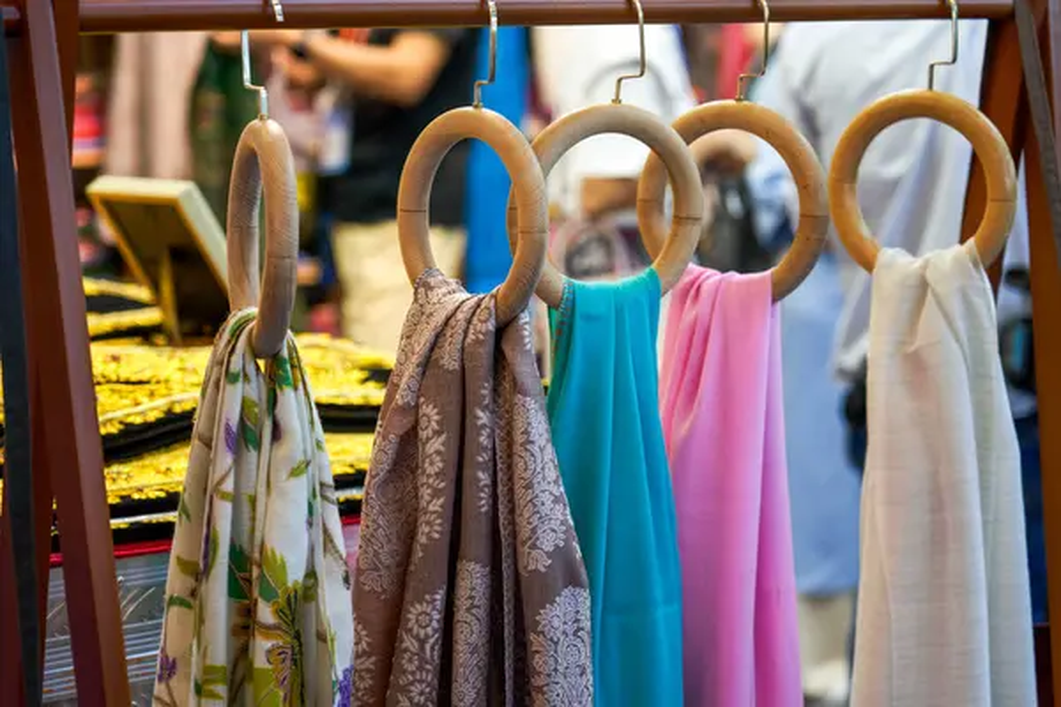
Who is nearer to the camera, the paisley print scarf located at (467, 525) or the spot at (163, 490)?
Closer: the paisley print scarf located at (467, 525)
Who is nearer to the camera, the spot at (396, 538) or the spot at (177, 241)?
Closer: the spot at (396, 538)
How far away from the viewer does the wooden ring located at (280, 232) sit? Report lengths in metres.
1.039m from the camera.
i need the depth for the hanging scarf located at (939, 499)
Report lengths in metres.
That's 1.157m.
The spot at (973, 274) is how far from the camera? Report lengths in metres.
Its depth is about 1.147m.
